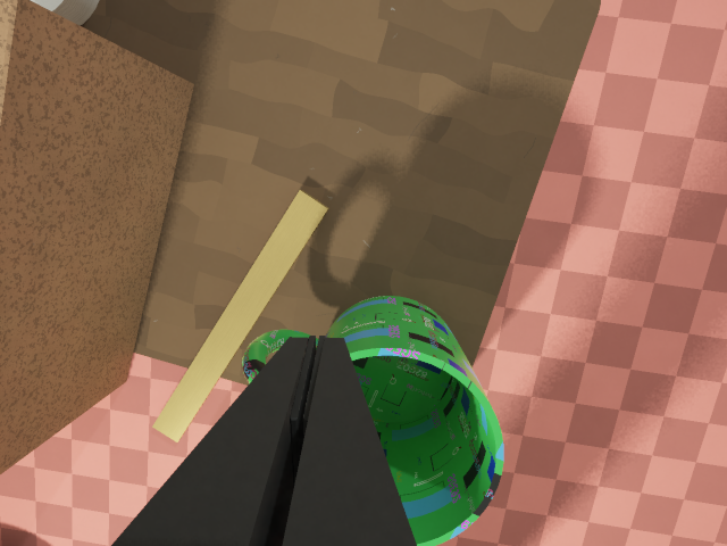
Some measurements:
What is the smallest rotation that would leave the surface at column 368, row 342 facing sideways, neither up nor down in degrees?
1

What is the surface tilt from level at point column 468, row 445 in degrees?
88

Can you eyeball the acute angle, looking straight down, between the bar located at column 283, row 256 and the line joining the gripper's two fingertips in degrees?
57

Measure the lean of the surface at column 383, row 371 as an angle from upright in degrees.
90

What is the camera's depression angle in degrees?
78

